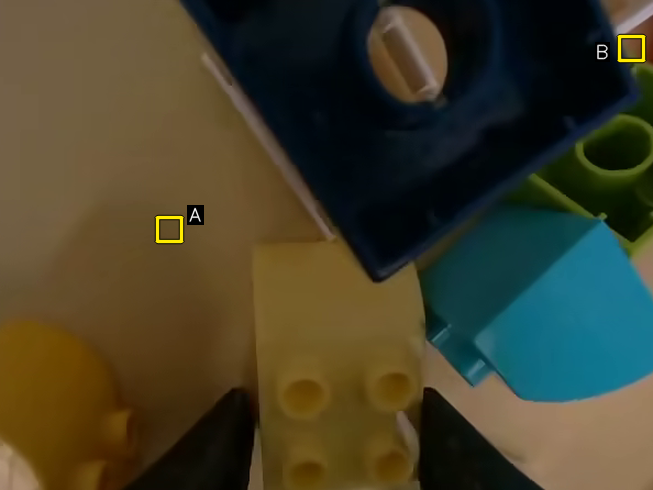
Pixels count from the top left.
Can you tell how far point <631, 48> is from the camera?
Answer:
~9.5cm
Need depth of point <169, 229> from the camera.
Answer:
~9.0cm
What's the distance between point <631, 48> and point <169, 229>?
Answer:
~10.8cm
